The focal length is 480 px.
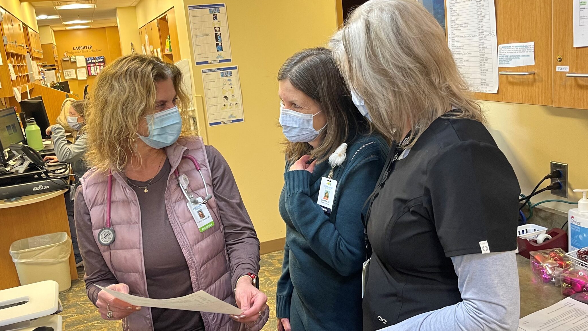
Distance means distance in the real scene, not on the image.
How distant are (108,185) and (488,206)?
1095 mm

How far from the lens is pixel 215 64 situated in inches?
145

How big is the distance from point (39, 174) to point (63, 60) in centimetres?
1312

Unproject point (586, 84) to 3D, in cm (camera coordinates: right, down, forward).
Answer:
(72, -20, 117)

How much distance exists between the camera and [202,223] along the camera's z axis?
1465 mm

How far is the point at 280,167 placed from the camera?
4005 mm

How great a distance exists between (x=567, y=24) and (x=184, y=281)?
4.18ft

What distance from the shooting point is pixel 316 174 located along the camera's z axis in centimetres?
137

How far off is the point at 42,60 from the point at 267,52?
26.6ft

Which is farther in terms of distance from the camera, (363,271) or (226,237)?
(226,237)

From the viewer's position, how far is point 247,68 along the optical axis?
3792 millimetres

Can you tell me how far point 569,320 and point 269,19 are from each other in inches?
123

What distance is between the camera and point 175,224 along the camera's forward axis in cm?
145

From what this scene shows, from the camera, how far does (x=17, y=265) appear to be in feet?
11.7

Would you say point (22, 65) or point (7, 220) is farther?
point (22, 65)

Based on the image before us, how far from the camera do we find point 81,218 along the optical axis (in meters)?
1.47

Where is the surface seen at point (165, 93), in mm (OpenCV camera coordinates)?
(-422, -239, 1562)

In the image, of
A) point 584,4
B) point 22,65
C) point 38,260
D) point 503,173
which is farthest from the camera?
point 22,65

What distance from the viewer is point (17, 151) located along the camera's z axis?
3782 millimetres

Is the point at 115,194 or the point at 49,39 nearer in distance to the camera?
the point at 115,194

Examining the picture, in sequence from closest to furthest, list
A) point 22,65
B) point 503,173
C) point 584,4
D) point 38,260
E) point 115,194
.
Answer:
point 503,173 → point 584,4 → point 115,194 → point 38,260 → point 22,65

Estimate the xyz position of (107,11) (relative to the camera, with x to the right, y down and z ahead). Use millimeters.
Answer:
(-3968, -3278, 10027)

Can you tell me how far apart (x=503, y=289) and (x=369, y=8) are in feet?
2.01
